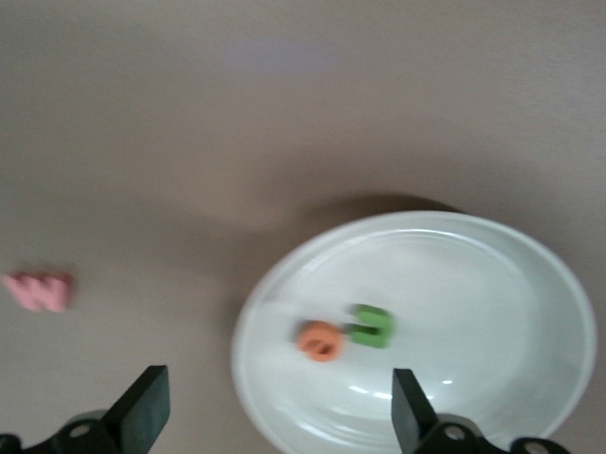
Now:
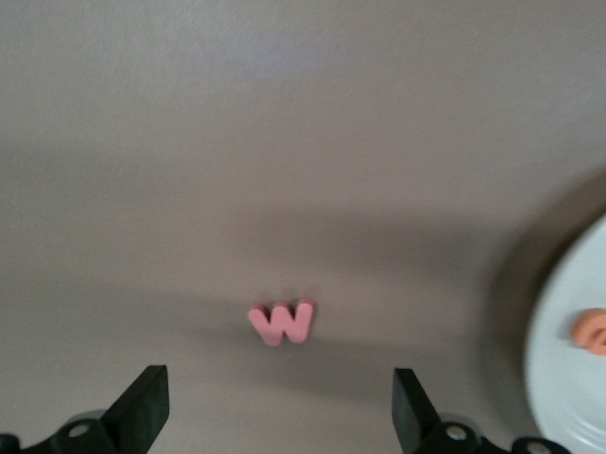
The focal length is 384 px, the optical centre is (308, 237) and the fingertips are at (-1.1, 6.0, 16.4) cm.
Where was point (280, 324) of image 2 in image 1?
[38, 292]
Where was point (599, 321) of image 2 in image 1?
[315, 334]
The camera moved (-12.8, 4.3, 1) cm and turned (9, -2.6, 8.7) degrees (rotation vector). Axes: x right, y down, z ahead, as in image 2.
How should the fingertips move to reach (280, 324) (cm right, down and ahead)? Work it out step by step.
Match in image 1: (38, 292)
Lens distortion: small
With the camera's turn undone = (38, 292) rotated by (-9, 2.6, -8.7) degrees = (68, 393)
Disparity in x = 68 - 280 = -212 px
Pixels from centre = 68 - 308 = -240 px
Depth = (focal length × move right - pixels from centre × move ahead) / disparity = (384 × (-12.8) - (-240) × 1) / (-212) = (-4915.2 - (-240)) / (-212) = -4675.2 / (-212) = 22.1 cm
Right of the camera = (x - centre x) × depth / focal length = (280 - 308) × 22.1 / 384 = -1.6 cm
Down from the camera = (y - centre y) × depth / focal length = (324 - 237) × 22.1 / 384 = 5.0 cm
Offset = (right, down, depth) - fingertips = (-1.6, 5.0, 22.1) - (-1.1, 6.0, 16.4) = (-0.5, -1.0, 5.7) cm
Between the fingers? no
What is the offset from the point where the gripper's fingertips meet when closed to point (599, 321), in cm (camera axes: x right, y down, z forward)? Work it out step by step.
Match in image 1: (315, 334)
Lens distortion: small
With the camera's turn undone = (315, 334) rotated by (-9, 2.6, -8.7) degrees = (353, 398)
Disparity in x = 353 - 599 = -246 px
Pixels from centre = 353 - 308 = 45 px
Depth = (focal length × move right - pixels from centre × move ahead) / disparity = (384 × (-12.8) - 45 × 1) / (-246) = (-4915.2 - 45) / (-246) = -4960.2 / (-246) = 20.2 cm
Right of the camera ≈ 15.5 cm
Down from the camera ≈ 4.5 cm
Offset = (right, down, depth) - fingertips = (15.5, 4.5, 20.2) - (-1.1, 6.0, 16.4) = (16.6, -1.5, 3.8) cm
Between the fingers? no
